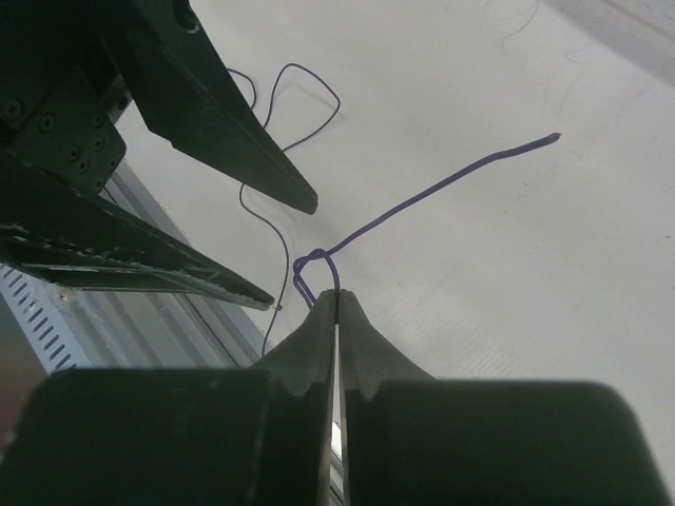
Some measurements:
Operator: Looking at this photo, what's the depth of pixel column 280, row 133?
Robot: Roughly 36.2 cm.
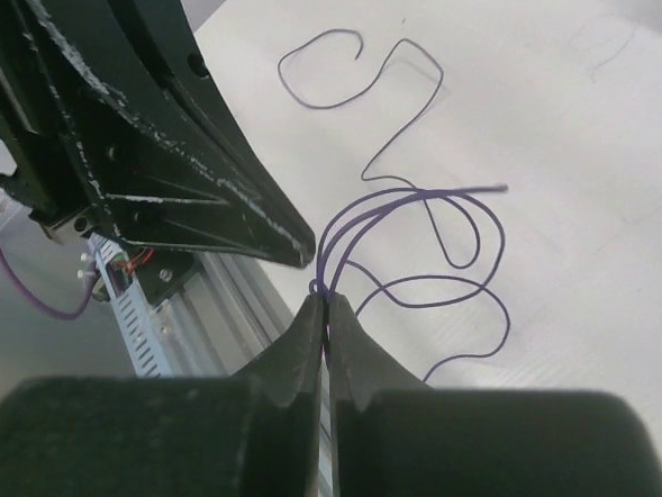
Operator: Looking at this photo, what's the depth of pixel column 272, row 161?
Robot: Roughly 46.1 cm.
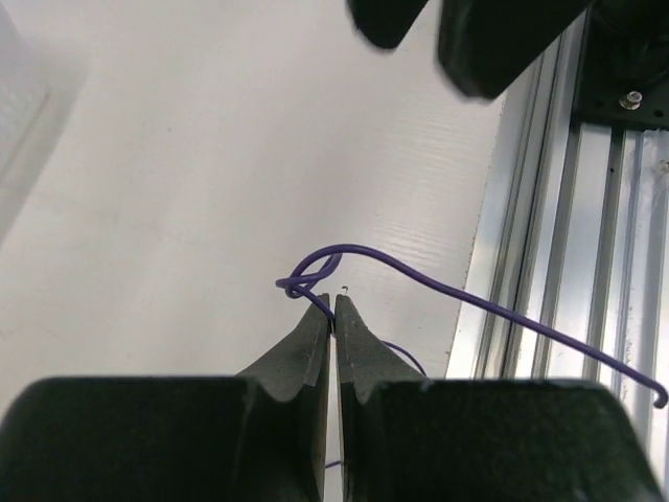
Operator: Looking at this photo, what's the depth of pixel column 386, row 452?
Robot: Roughly 3.0 cm.
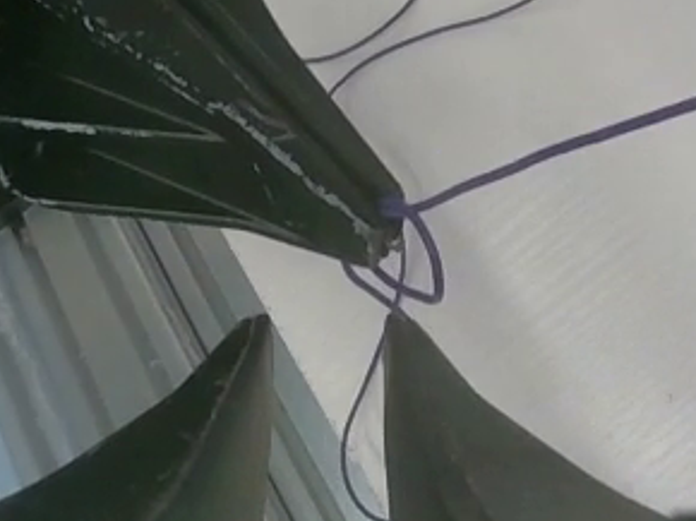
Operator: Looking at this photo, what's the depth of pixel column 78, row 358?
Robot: Roughly 39.4 cm.
